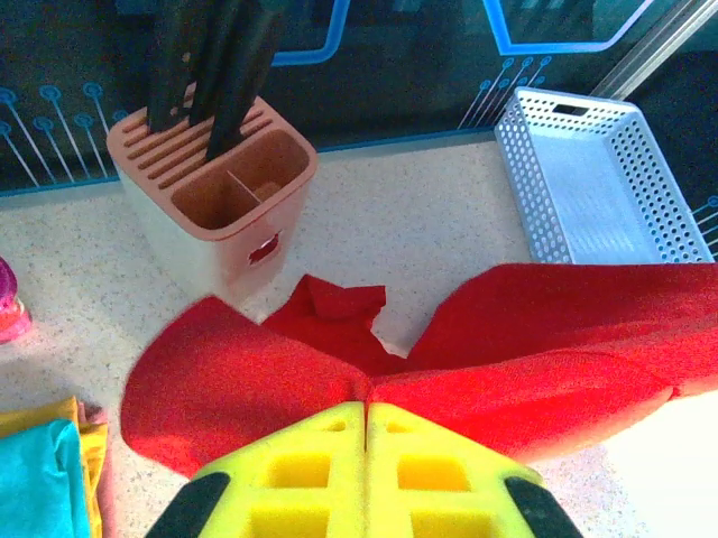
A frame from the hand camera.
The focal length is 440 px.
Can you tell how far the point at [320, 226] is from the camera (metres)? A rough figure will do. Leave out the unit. 0.58
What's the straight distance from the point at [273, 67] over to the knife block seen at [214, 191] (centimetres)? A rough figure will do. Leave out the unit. 21
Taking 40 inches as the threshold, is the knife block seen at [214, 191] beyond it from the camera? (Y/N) N
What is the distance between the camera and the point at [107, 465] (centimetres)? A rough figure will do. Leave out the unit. 41
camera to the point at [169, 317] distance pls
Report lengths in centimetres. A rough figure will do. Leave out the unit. 48
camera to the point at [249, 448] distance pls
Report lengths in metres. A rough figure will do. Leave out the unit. 0.07
